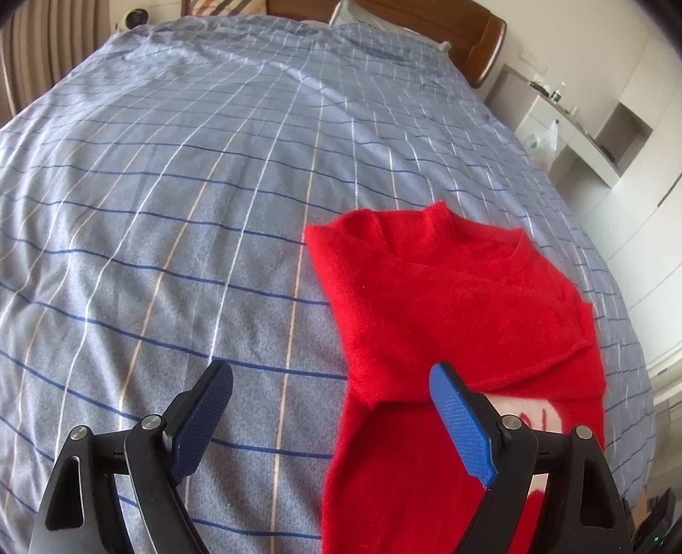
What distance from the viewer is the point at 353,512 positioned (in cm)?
11.4

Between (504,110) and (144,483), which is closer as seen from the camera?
(144,483)

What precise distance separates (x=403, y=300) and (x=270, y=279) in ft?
0.306

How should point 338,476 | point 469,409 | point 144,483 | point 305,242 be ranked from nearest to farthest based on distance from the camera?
point 144,483 < point 469,409 < point 338,476 < point 305,242

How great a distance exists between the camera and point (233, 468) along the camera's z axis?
4.61 inches

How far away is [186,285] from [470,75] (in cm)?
180.5

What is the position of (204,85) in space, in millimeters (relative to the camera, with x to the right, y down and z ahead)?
(-231, -335, 366)

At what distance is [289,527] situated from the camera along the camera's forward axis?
10.6cm

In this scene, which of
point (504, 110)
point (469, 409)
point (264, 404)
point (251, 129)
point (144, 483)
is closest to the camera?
point (144, 483)

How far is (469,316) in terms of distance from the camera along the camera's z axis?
0.208m

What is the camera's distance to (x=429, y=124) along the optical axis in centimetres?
48.9

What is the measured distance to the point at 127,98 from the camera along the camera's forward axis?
0.284 metres

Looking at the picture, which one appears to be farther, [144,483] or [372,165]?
[372,165]

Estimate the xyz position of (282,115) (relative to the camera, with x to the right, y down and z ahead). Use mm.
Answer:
(-79, -226, 344)

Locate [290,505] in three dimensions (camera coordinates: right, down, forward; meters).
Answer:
(-0.026, 0.121, 0.112)

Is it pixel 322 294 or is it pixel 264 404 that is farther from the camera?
pixel 322 294

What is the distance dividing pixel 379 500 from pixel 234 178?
0.900 ft

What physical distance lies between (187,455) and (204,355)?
9.6 cm

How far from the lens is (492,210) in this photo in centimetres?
34.5

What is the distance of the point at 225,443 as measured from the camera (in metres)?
0.125

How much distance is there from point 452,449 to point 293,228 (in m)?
0.203

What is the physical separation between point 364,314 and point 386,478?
0.331ft

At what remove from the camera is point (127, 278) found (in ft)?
0.511
